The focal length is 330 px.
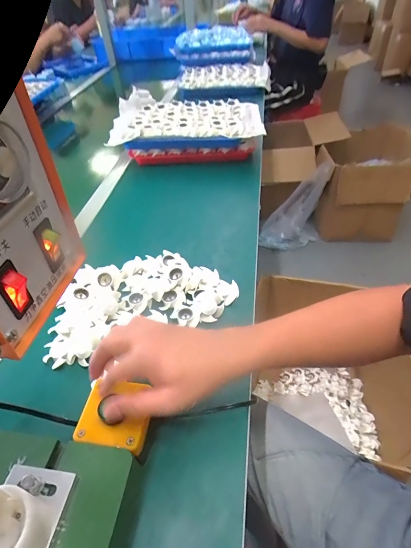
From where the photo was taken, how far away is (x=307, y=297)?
98.0 centimetres

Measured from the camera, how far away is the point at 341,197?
150.0 centimetres

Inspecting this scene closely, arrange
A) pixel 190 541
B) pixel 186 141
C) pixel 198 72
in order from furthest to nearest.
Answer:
pixel 198 72
pixel 186 141
pixel 190 541

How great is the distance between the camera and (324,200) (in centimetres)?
151.7

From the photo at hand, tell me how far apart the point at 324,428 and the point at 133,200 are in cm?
87.2

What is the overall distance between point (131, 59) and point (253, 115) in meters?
1.330

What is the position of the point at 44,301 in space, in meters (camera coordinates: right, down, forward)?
(-0.094, 0.016, 0.191)

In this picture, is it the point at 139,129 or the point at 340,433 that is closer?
the point at 139,129

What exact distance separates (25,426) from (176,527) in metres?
0.205

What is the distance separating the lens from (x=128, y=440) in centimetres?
32.3

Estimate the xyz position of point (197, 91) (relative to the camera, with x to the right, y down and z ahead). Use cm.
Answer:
(-3.0, -70.5, 127.3)

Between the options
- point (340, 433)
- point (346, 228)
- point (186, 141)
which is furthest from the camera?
point (346, 228)

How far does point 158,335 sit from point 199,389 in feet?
0.206

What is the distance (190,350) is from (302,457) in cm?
31.7

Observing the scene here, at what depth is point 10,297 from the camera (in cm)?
16.3

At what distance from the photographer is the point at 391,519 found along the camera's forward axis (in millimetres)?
410

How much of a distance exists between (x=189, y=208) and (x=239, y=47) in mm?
872

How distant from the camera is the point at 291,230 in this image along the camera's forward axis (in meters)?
1.630

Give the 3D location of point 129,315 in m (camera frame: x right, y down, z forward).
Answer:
(-0.115, 0.063, 0.498)

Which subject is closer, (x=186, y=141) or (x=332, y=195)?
(x=186, y=141)

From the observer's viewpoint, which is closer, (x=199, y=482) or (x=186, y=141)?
(x=199, y=482)

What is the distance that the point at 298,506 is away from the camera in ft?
1.517

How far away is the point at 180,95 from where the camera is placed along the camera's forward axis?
4.113ft
